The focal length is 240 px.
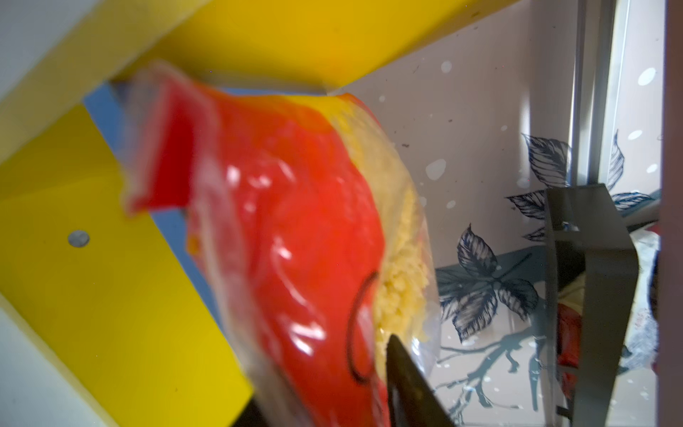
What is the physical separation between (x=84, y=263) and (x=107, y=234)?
0.79 inches

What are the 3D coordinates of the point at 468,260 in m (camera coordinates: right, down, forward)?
(0.248, 0.094, 0.464)

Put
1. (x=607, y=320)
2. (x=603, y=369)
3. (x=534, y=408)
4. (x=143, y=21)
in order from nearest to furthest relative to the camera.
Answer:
1. (x=143, y=21)
2. (x=607, y=320)
3. (x=603, y=369)
4. (x=534, y=408)

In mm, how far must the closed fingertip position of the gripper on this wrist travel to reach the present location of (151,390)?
159

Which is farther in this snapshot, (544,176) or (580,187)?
(544,176)

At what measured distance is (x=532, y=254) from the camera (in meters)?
0.438

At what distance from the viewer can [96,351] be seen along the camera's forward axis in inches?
5.63

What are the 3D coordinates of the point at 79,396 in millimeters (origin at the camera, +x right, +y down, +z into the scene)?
(-151, 102, 139)

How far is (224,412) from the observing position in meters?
0.205

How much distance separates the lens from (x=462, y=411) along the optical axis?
0.749 m

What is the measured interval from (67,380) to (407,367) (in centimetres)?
19.2

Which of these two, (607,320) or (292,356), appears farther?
(607,320)

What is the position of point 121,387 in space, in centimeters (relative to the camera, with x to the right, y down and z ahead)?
(-13.7, 10.5, 15.0)

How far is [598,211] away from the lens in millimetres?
269

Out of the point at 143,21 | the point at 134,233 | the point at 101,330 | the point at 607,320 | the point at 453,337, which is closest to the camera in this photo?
the point at 143,21

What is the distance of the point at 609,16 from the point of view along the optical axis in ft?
0.742

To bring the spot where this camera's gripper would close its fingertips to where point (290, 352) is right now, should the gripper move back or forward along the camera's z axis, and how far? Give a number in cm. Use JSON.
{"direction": "back", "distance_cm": 3.0}

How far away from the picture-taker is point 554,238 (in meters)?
0.265

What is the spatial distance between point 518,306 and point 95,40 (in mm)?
668

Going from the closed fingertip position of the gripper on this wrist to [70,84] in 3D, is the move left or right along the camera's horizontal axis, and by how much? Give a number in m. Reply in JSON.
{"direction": "left", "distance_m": 0.071}

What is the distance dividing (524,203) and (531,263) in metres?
0.133

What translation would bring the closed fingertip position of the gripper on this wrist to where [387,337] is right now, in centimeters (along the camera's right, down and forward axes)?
(2.0, -0.2, 0.4)

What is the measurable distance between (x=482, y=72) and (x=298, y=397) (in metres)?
0.374

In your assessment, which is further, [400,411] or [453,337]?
[453,337]

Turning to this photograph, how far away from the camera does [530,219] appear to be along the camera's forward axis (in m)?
0.403

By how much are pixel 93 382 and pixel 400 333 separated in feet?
0.589

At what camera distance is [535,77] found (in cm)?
30.1
